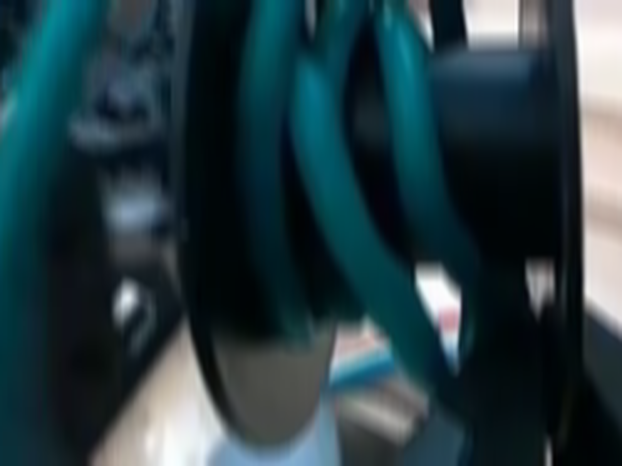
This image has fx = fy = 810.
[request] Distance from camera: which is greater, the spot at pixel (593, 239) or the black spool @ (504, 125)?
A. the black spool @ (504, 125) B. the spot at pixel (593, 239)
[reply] B
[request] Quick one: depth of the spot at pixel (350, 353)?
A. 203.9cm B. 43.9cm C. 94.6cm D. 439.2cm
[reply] B
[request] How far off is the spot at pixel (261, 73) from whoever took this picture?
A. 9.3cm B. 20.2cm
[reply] A
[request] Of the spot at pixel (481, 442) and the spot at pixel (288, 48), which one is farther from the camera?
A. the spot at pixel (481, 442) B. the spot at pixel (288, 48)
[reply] B
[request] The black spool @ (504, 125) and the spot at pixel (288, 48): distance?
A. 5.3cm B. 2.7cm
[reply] B
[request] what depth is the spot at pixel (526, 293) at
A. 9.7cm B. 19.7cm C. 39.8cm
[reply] A
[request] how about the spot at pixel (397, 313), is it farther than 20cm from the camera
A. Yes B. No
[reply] B
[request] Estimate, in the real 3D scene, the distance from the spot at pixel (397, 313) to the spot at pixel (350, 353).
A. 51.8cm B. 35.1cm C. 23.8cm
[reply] B
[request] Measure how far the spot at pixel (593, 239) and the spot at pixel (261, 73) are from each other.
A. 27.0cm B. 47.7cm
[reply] A
